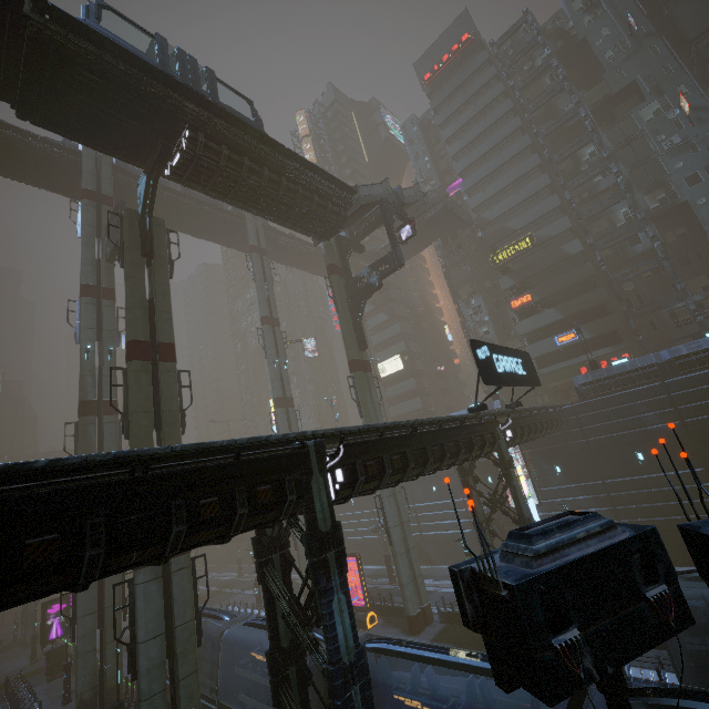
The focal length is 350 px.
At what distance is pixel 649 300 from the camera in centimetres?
3584

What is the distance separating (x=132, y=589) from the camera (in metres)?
14.1

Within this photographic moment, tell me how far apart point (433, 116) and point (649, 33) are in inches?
1033

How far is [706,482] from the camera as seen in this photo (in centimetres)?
2350

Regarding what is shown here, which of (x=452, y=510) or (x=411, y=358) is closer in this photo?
(x=452, y=510)

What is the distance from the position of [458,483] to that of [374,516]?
1188cm

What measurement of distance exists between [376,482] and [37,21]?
70.0 feet

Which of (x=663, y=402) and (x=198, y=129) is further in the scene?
(x=663, y=402)

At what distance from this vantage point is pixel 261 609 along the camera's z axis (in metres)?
35.1

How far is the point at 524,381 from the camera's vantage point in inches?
699

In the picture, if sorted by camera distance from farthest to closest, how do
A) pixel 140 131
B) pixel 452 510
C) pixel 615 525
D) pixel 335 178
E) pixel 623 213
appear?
pixel 623 213 → pixel 452 510 → pixel 335 178 → pixel 140 131 → pixel 615 525

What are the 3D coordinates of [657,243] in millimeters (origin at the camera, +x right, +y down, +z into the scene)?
(29113, -10698, 34062)

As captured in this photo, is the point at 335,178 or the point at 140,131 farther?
the point at 335,178

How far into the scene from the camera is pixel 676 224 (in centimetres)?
3828

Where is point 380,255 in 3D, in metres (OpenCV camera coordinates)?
(3.74, -14.25, 50.94)

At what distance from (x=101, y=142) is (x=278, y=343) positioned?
73.8 feet

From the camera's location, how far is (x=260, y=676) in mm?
15375

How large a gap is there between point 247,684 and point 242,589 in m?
30.4

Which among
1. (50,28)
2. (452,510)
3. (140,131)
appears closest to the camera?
(50,28)

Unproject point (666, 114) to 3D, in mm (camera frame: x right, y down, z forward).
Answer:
(31586, -24293, 35906)

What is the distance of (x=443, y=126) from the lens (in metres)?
50.8

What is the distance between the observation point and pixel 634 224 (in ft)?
117

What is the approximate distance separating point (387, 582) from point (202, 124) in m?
39.2
